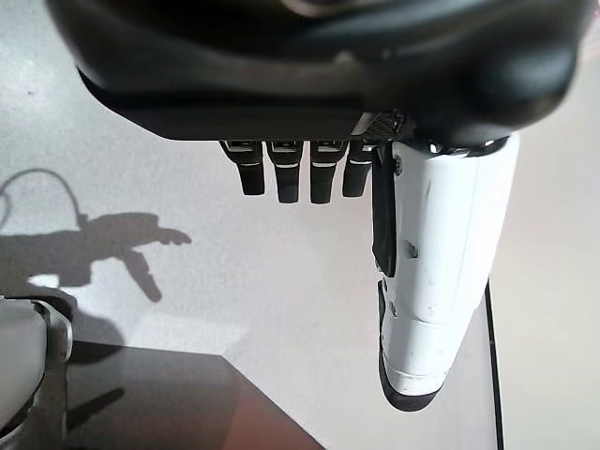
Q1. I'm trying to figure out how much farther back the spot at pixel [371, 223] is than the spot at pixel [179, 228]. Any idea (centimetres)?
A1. 40.9 centimeters

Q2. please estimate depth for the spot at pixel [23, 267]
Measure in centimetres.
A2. 43.1 centimeters

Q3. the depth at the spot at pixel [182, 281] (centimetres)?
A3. 56.7 centimeters

